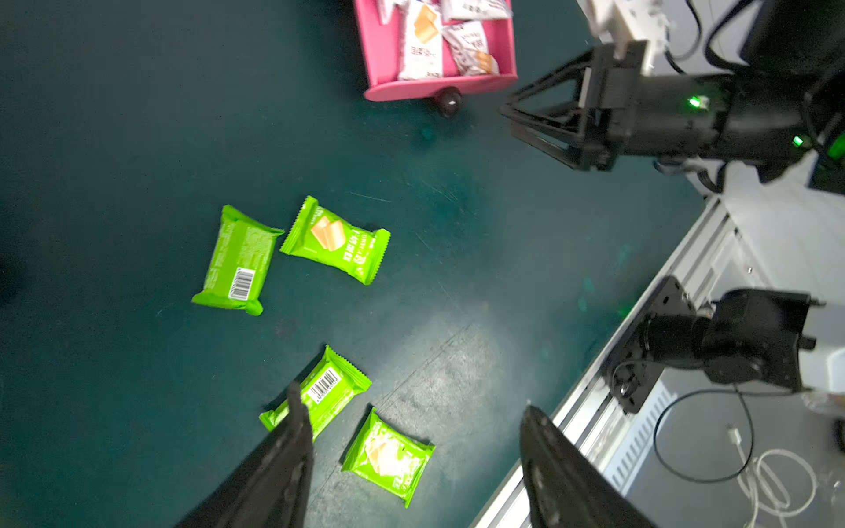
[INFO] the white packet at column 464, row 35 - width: 4.0 centimeters
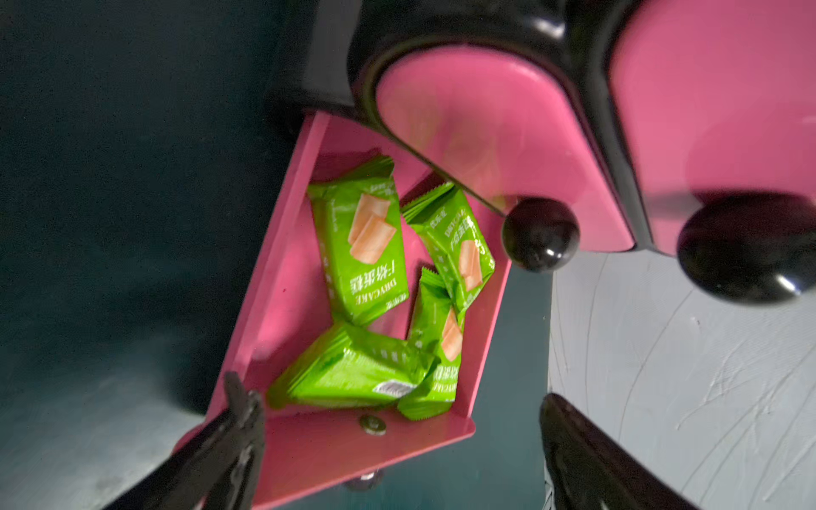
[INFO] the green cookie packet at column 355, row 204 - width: 4.2 centimeters
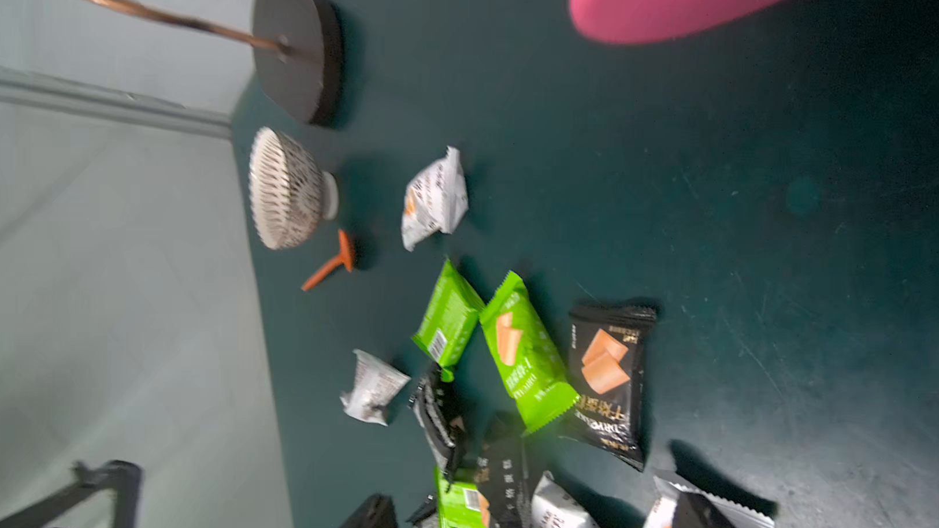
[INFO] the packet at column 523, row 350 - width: 4.0 centimeters
